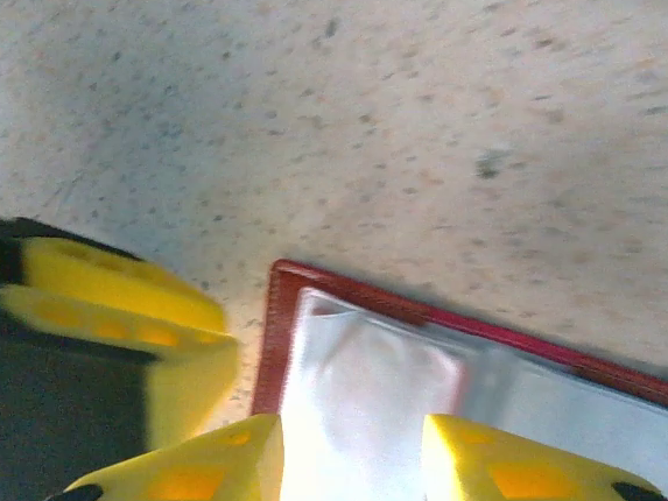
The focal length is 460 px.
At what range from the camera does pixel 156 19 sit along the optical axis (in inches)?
6.76

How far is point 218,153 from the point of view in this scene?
169 millimetres

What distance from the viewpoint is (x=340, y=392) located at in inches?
6.19

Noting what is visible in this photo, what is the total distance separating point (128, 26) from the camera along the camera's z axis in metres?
0.178

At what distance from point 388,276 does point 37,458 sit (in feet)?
0.335

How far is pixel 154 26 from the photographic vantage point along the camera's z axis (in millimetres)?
173

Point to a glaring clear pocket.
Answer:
[361,390]

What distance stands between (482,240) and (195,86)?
11.5cm

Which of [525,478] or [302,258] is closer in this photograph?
[525,478]

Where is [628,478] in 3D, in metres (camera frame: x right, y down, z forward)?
(0.042, 0.032, 0.062)

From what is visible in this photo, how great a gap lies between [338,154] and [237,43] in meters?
0.053

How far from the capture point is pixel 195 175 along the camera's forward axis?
176 millimetres

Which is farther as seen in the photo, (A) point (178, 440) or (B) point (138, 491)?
(A) point (178, 440)

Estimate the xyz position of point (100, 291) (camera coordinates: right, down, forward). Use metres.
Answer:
(-0.070, 0.012, 0.138)

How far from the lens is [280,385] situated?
6.74 inches

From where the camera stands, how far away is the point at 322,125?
0.488 ft

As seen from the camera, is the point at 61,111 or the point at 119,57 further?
the point at 61,111

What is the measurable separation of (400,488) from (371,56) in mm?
139
